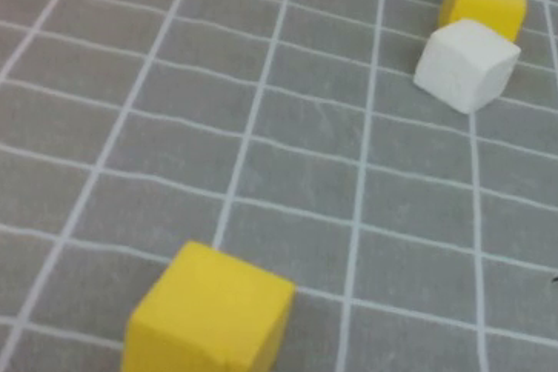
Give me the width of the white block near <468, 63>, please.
approximately 4.3 cm
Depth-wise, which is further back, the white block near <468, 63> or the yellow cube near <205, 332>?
the white block
